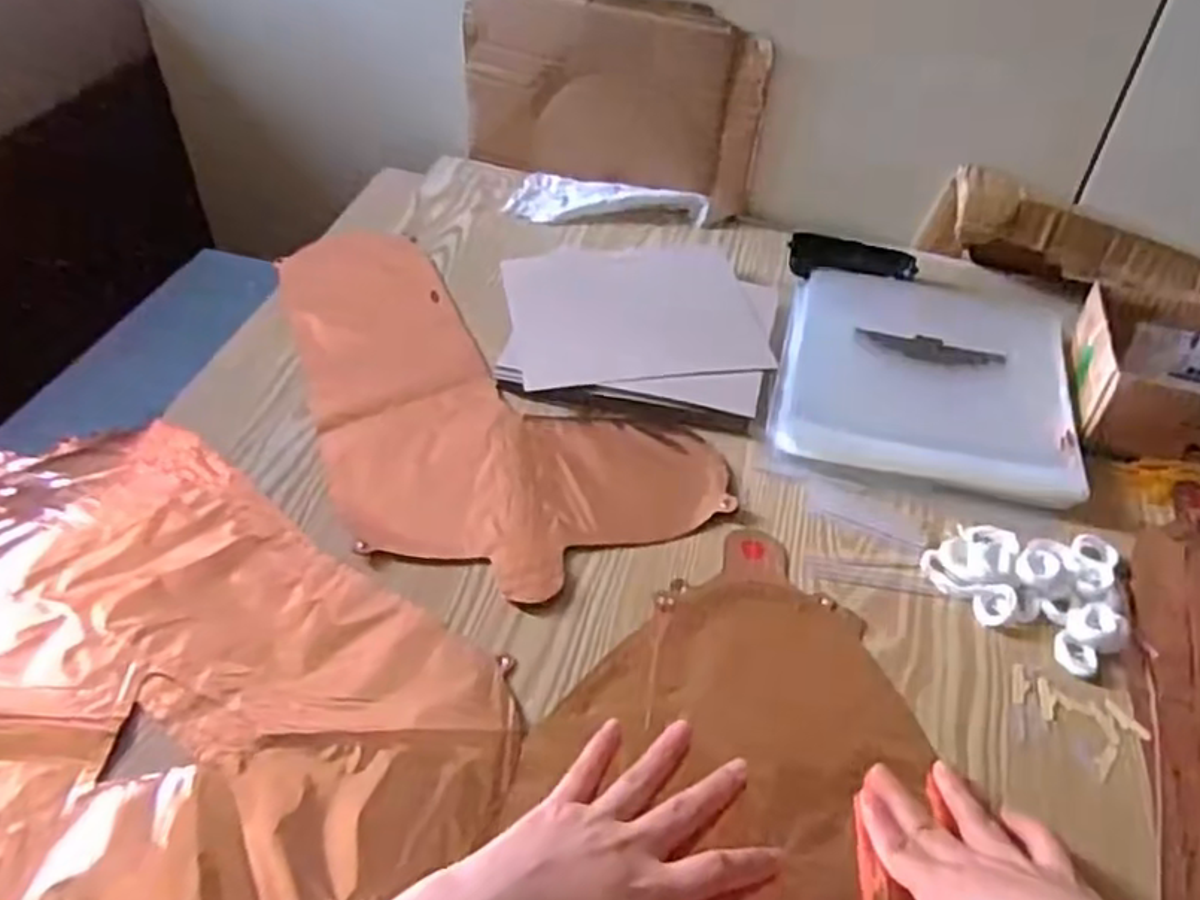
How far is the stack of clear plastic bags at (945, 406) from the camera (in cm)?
69.7
